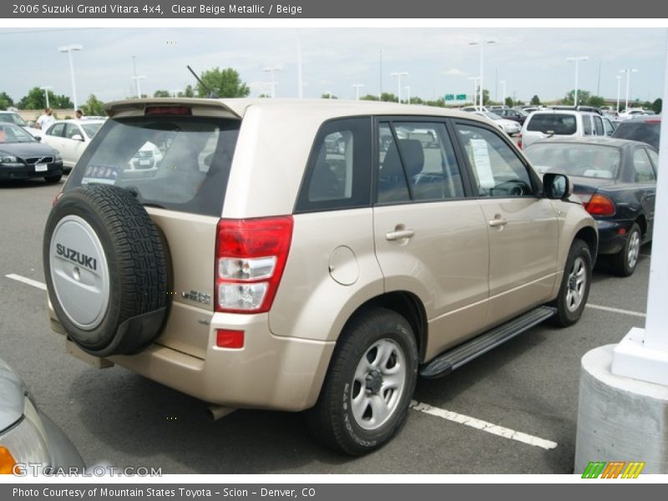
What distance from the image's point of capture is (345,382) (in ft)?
10.5

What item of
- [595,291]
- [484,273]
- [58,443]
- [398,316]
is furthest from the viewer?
[595,291]

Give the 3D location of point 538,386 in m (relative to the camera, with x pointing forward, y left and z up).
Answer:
(4.41, -1.41, -0.94)

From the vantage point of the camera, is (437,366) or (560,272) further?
(560,272)

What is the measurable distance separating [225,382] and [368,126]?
5.26 feet

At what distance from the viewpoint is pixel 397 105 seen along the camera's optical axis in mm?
3893

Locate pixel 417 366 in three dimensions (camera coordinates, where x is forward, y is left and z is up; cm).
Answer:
(386, -51, -70)

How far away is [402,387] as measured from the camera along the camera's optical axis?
11.9 ft

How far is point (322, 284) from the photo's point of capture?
3.06 m

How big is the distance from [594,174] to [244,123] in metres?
5.72

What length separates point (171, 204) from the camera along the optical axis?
3211mm

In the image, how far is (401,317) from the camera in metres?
3.55

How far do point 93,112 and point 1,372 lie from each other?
66769mm

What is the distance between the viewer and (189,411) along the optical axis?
396 cm

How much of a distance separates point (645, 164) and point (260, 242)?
271 inches

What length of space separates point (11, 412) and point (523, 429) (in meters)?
2.77

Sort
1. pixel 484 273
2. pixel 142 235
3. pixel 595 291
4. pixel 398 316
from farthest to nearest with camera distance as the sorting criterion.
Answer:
pixel 595 291 → pixel 484 273 → pixel 398 316 → pixel 142 235

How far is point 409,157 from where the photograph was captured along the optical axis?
150 inches

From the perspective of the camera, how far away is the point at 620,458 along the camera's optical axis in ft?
9.58

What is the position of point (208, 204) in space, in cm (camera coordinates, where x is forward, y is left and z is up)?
(303, 60, 22)

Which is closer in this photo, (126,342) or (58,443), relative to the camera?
(58,443)

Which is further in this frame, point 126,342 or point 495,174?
point 495,174

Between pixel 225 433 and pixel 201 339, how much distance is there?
95cm
